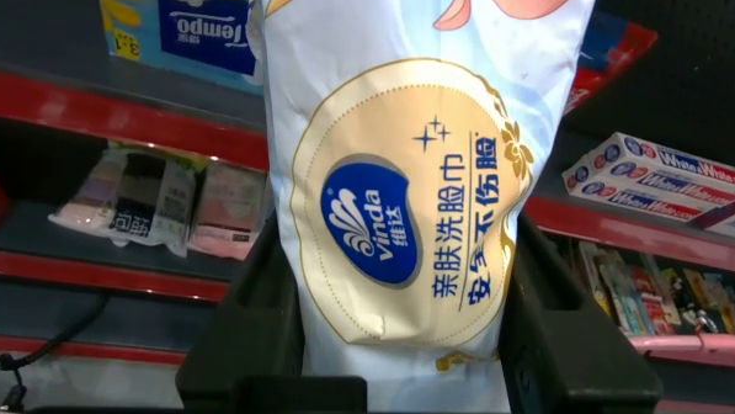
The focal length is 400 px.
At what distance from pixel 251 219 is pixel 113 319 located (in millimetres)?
506

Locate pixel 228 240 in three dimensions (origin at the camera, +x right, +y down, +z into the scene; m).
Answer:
(-0.254, 0.063, 0.728)

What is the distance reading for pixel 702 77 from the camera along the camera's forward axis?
0.452m

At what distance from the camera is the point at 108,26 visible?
0.366 metres

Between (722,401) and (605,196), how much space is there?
4.613 feet

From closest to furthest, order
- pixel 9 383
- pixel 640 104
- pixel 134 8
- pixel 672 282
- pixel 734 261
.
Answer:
pixel 134 8
pixel 640 104
pixel 734 261
pixel 9 383
pixel 672 282

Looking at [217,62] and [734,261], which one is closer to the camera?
[217,62]

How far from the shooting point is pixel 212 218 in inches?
28.90

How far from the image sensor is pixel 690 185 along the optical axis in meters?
0.494

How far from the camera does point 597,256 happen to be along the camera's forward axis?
3.453 feet

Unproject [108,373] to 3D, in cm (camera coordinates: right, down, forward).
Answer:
(-63.4, 41.0, 97.0)

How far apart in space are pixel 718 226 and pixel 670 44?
0.304m

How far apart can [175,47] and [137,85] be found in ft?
0.171

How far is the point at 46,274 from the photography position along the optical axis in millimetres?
664

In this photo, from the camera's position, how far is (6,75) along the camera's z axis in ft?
1.145

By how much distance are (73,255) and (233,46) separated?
51.3 centimetres

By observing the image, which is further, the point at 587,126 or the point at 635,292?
the point at 635,292

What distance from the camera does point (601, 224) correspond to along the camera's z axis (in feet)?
1.726

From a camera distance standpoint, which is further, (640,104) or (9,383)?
(9,383)

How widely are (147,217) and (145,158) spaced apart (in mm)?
116

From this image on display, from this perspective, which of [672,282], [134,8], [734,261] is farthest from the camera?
[672,282]

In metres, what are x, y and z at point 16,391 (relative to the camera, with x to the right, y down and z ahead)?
(-0.771, 0.404, 0.868)

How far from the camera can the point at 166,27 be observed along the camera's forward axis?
1.200ft
